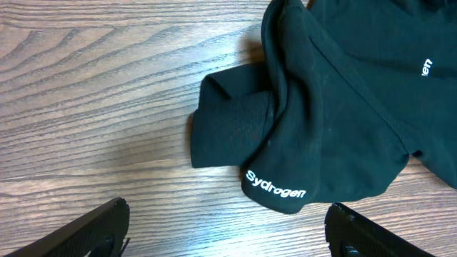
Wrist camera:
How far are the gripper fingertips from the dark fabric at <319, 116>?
9.6 cm
